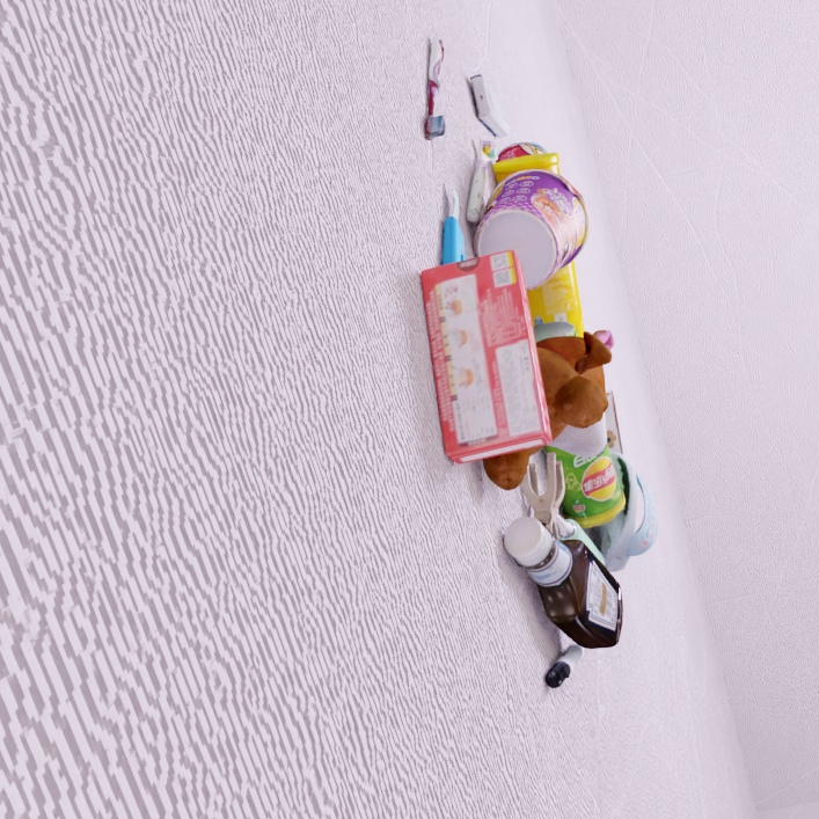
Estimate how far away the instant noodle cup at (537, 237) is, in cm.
105.7
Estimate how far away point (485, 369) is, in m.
0.776
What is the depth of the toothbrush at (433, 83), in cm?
100.0
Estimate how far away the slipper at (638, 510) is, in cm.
129.8
